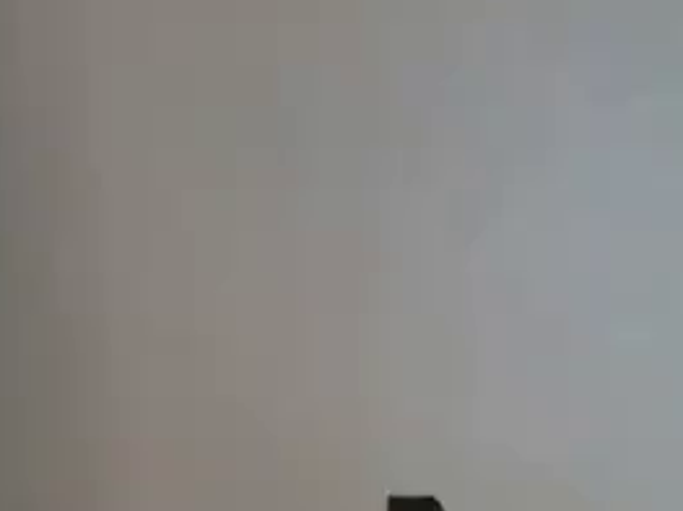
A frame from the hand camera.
Input: How far off is the spot at (141, 483) from whoever took this picture, in cm? Format: JSON
Output: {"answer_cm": 63.0}
Input: depth of the spot at (679, 273)
[cm] Format: JSON
Output: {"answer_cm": 64.9}
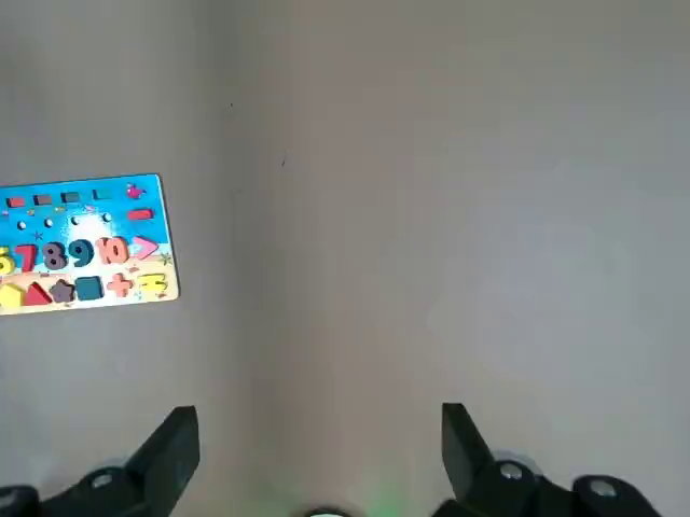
Input: How far off is the spot at (235, 155) from whoever took this picture, in cm? Format: JSON
Output: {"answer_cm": 56.4}
Input: depth of the spot at (212, 29)
[cm] Format: JSON
Output: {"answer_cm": 53.3}
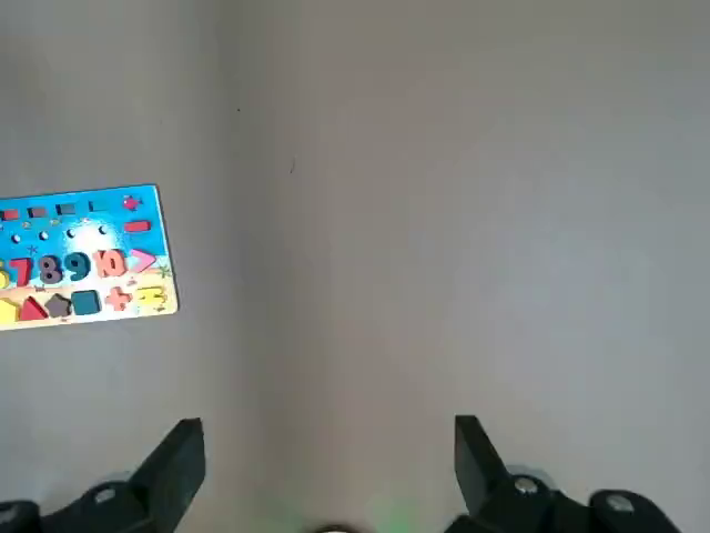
Input: How far off is the spot at (553, 199) from whoever took this picture, in cm? Format: JSON
Output: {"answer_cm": 57.1}
Input: depth of the spot at (242, 205)
[cm] Format: JSON
Output: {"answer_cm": 57.7}
